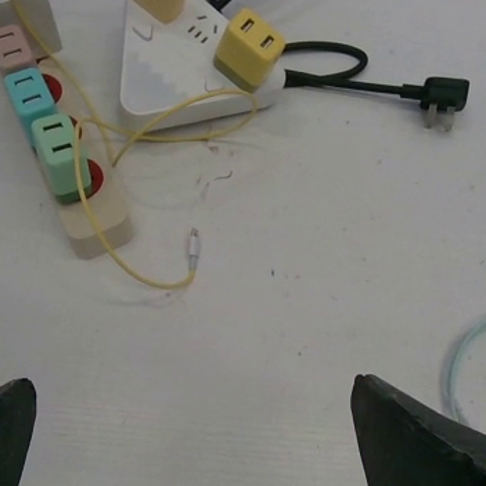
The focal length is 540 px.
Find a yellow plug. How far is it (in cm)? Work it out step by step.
Position in the image: (251, 46)
Endpoints: (227, 75), (269, 25)
Apparent size = √((269 − 227)² + (75 − 25)²) = 65 px
Real size ≈ 4.7 cm
Depth = focal length × real size ÷ apparent size = 540 × 4.7 ÷ 65 = 39.0 cm
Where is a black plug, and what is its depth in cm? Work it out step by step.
Position in the image: (442, 94)
Endpoints: (404, 97), (464, 106)
Apparent size = √((464 − 404)² + (106 − 97)²) = 61 px
Real size ≈ 4.8 cm
Depth = focal length × real size ÷ apparent size = 540 × 4.8 ÷ 61 = 42.5 cm
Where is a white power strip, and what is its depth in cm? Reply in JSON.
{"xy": [168, 69], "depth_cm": 40.3}
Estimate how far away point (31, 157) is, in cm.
42.9
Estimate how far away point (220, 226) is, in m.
0.409
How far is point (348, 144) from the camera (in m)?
0.442
